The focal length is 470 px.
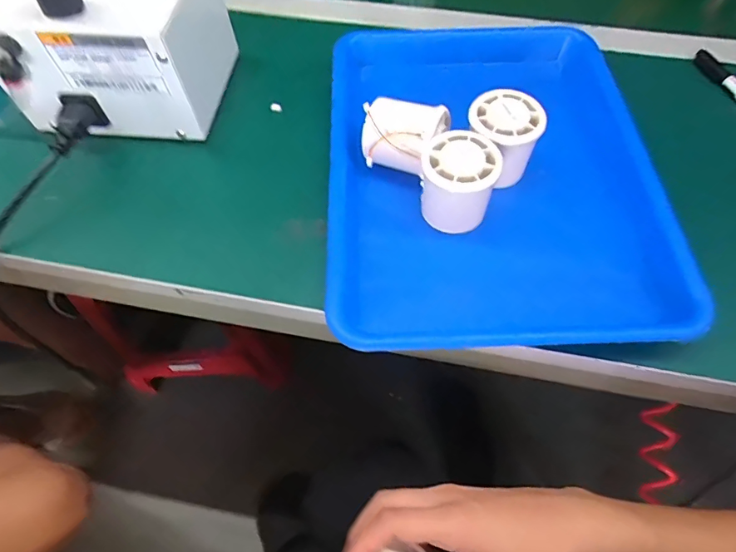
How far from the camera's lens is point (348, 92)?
439 millimetres

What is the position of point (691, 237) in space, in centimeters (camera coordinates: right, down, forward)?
(40.5, -4.8, 57.5)

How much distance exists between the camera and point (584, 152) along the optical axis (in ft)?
1.370

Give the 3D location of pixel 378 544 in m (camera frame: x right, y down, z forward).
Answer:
(0.007, 0.170, 0.296)

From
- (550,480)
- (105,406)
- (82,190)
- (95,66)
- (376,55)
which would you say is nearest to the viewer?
(95,66)

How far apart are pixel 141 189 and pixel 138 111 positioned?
2.76 inches

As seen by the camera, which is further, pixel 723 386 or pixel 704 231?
pixel 704 231

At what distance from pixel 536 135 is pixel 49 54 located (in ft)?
1.229

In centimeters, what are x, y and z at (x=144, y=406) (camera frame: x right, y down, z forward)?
(-49.7, 29.0, 105.8)

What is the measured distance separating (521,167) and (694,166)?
278 millimetres

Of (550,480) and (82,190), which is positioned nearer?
(82,190)

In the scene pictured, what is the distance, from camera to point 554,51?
1.472ft

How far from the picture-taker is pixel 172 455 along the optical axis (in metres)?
1.095

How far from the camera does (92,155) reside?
42.6cm

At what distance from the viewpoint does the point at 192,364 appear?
968 millimetres

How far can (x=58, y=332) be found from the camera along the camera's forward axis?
3.060 feet

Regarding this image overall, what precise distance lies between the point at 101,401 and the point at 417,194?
0.958 meters

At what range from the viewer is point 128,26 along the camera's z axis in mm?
343

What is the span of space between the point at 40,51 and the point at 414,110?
0.947ft

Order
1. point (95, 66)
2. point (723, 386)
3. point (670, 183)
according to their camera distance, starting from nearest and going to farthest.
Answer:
point (723, 386), point (95, 66), point (670, 183)

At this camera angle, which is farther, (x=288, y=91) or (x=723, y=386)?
(x=288, y=91)

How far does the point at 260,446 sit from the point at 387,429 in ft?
1.014

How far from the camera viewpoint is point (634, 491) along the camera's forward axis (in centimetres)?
87.1
